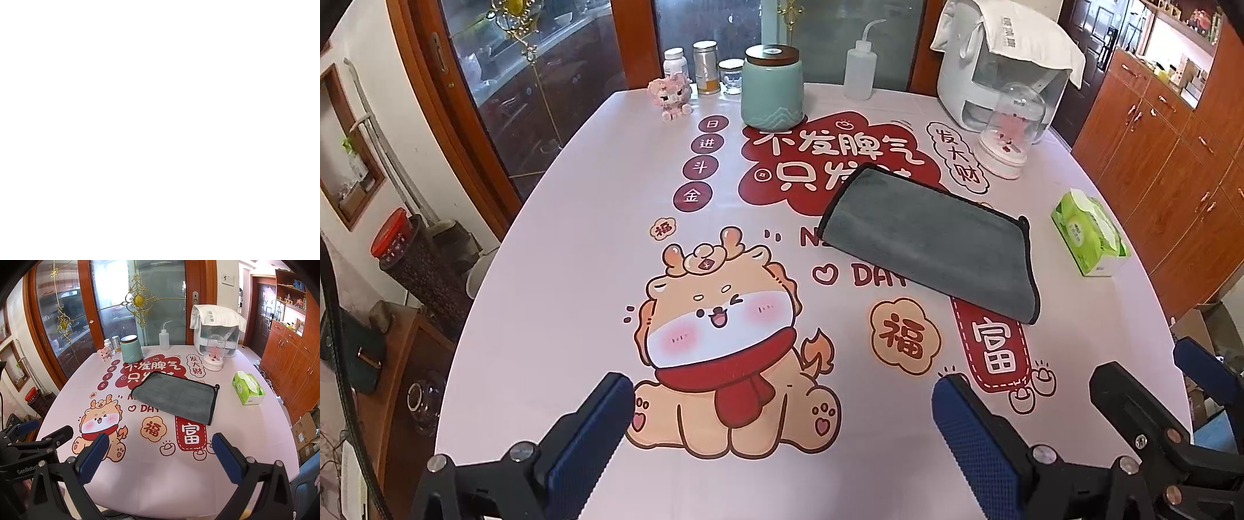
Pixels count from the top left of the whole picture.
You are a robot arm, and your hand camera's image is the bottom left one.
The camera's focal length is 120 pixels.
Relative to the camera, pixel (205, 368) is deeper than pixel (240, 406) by 17.1 cm.
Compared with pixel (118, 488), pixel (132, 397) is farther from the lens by 22.2 cm.
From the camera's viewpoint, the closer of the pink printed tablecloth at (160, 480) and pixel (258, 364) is the pink printed tablecloth at (160, 480).
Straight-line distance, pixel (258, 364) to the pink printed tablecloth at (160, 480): 275.7 cm.
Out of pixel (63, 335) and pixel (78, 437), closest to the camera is pixel (78, 437).
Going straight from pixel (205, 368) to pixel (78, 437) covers 63.8 cm.
